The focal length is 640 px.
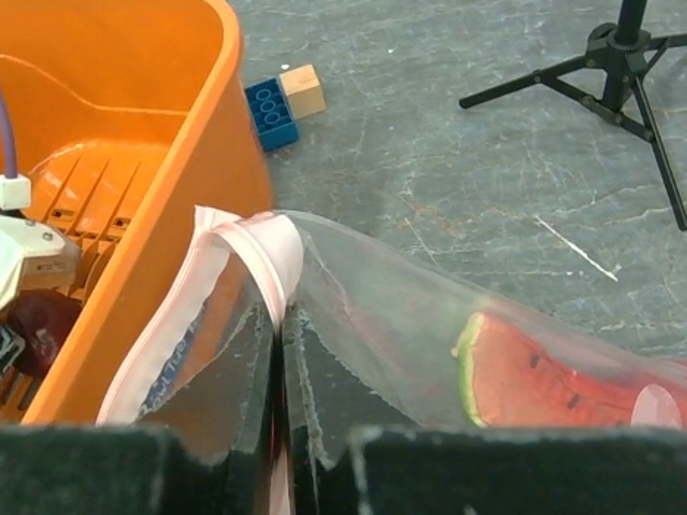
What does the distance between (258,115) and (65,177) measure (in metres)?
0.17

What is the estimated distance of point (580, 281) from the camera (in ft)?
1.37

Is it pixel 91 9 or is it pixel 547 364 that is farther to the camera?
pixel 91 9

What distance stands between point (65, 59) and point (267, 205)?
7.42 inches

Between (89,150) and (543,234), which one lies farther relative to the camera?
(89,150)

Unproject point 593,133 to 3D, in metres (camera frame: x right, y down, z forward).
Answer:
(0.182, -0.092, 0.481)

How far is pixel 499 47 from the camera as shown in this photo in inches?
21.63

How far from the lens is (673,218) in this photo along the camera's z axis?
431 millimetres

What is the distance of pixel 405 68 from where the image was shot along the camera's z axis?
0.56 meters

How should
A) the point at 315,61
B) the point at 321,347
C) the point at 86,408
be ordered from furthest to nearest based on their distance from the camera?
the point at 315,61, the point at 86,408, the point at 321,347

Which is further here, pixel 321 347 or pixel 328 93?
pixel 328 93

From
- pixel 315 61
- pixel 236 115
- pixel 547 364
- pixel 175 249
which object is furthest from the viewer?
pixel 315 61

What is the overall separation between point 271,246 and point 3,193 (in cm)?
27.3

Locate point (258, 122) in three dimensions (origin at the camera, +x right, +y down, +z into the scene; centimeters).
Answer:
(-7.1, -11.2, 52.1)

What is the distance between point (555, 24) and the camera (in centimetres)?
55.4

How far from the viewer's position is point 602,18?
1.800 feet

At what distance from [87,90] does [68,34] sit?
51 mm

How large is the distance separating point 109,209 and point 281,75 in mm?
182

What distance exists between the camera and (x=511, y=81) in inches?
19.14

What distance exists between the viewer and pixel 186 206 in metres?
0.32

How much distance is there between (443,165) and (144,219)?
26.8cm

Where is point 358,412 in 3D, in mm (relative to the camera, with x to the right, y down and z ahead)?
(2, 20, 84)

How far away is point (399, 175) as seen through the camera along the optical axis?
49.0cm
